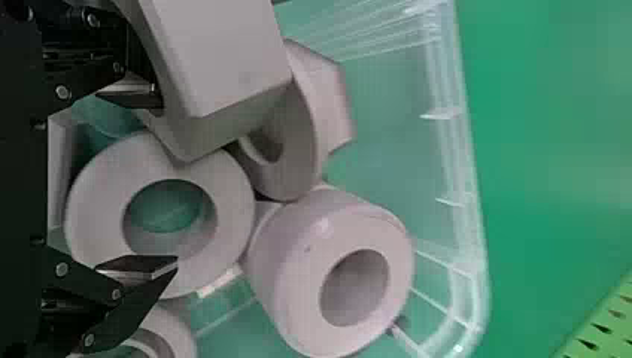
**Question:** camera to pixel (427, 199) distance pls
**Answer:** 18.5 cm

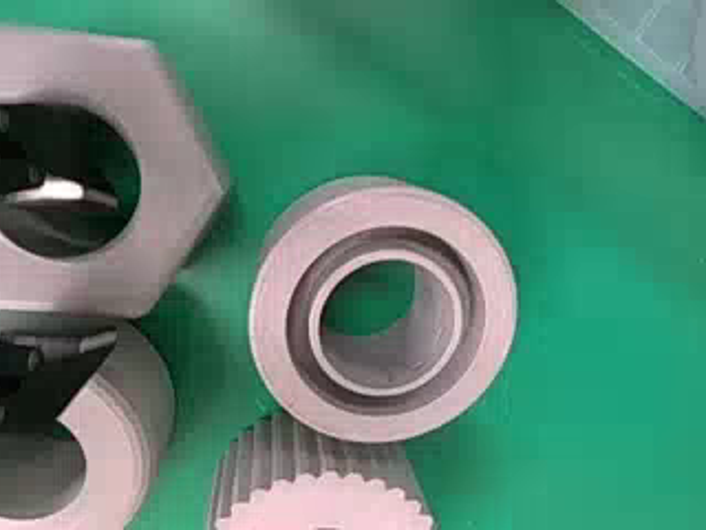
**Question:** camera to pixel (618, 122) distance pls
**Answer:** 21.9 cm

